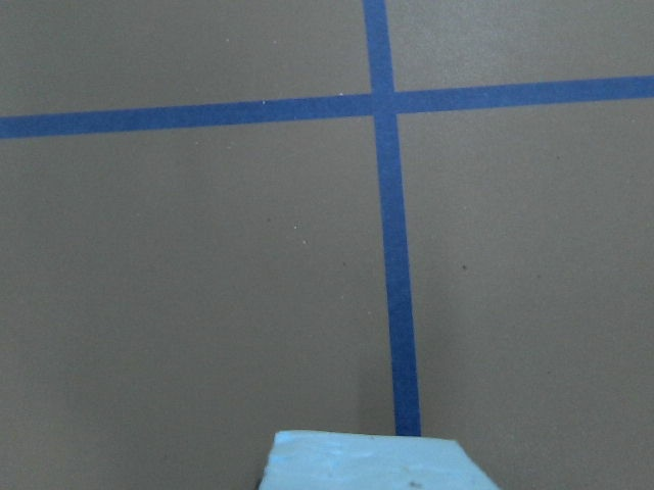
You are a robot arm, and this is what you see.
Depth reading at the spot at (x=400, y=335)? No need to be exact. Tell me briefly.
I'd say 0.19 metres.

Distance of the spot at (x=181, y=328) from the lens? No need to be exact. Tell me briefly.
Estimated at 0.19 metres.

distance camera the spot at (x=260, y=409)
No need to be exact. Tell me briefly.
It's roughly 0.19 metres from the lens.

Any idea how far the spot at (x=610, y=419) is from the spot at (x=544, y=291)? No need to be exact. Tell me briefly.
Just about 0.06 metres.

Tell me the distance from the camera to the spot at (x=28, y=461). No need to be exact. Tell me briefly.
0.19 metres from the camera.

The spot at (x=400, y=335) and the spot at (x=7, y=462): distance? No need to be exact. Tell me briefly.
About 0.17 metres apart.

